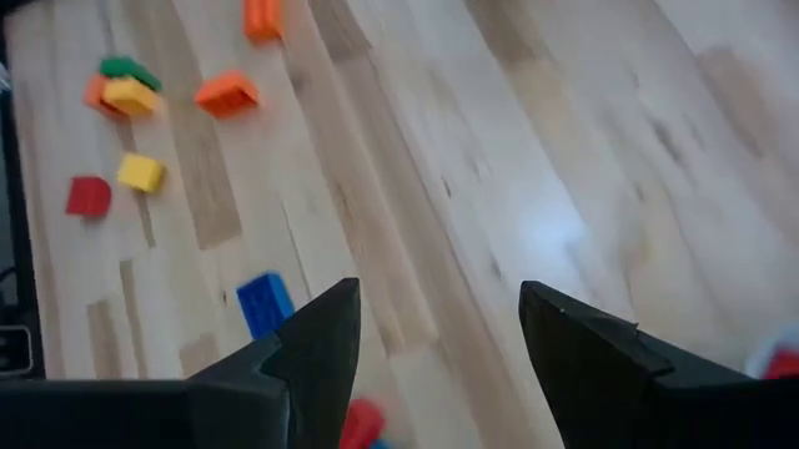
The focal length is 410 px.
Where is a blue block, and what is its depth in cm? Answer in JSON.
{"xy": [267, 307], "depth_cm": 32.1}
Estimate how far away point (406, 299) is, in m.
0.319
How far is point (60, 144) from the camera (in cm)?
44.0
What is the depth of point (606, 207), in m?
0.300
